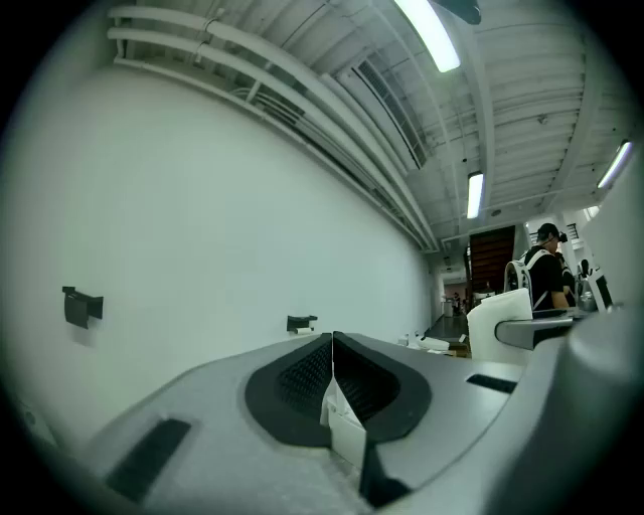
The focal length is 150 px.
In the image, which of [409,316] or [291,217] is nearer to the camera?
[291,217]

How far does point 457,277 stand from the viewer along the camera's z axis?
3663 mm

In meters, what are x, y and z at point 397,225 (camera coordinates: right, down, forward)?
(1.378, -0.592, 2.638)

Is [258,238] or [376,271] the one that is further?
[376,271]

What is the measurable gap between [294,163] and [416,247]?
11.044ft

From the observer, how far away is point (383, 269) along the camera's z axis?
193.3 centimetres

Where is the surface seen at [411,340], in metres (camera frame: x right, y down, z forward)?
(1.184, 1.133, 1.752)

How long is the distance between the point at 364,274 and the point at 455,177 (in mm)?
1617

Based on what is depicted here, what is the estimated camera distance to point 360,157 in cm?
126.4

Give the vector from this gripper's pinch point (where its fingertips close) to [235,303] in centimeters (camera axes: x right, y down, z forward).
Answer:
(-47.3, 19.0, 61.0)

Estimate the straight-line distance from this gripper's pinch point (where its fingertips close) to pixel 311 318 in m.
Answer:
0.878

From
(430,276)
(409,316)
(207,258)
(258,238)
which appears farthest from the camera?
(430,276)

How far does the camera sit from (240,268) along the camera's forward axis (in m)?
0.773

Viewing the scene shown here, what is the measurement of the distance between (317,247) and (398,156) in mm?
1307

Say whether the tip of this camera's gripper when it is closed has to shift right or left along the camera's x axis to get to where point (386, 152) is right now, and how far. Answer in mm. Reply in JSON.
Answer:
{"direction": "right", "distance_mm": 615}

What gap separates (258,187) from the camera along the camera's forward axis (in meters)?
0.915

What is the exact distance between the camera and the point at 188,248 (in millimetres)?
598

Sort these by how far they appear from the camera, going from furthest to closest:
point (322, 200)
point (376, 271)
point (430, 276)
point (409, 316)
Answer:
point (430, 276), point (409, 316), point (376, 271), point (322, 200)

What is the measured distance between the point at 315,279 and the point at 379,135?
1.380m

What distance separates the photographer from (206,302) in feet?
2.040

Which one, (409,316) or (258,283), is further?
(409,316)

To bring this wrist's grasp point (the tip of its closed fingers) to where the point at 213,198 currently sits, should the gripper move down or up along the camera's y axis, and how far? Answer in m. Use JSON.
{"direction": "up", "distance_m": 0.386}

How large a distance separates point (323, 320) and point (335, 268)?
0.444m

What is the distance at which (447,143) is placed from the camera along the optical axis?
1.127 meters

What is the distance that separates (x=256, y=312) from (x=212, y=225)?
530 millimetres

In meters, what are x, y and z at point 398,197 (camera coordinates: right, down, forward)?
(0.991, -0.793, 1.814)

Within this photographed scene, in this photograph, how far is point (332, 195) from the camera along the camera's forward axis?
4.720ft
